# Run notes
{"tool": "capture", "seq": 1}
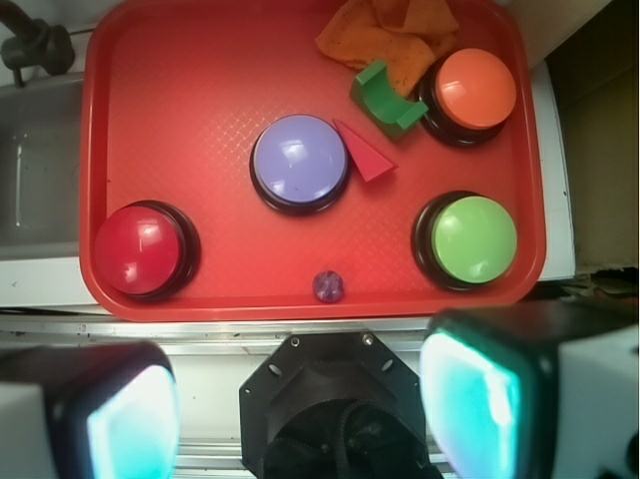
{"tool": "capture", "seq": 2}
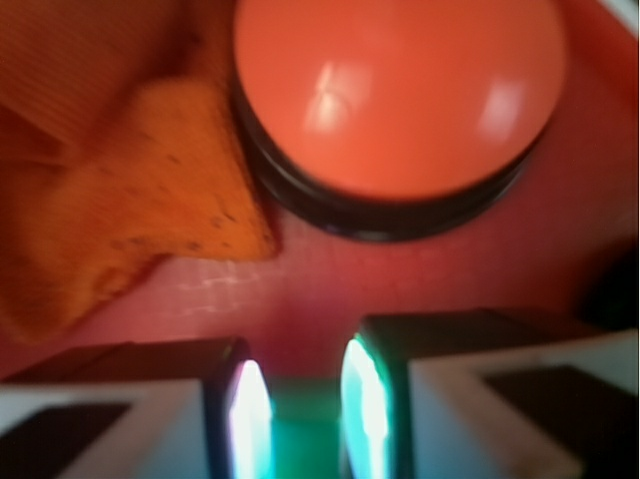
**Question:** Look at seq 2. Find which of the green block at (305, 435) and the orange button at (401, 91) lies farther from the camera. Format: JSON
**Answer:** {"answer": "green block"}

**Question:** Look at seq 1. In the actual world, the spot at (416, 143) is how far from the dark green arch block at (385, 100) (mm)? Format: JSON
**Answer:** {"answer_mm": 49}

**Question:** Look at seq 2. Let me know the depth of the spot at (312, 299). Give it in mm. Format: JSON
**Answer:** {"answer_mm": 101}

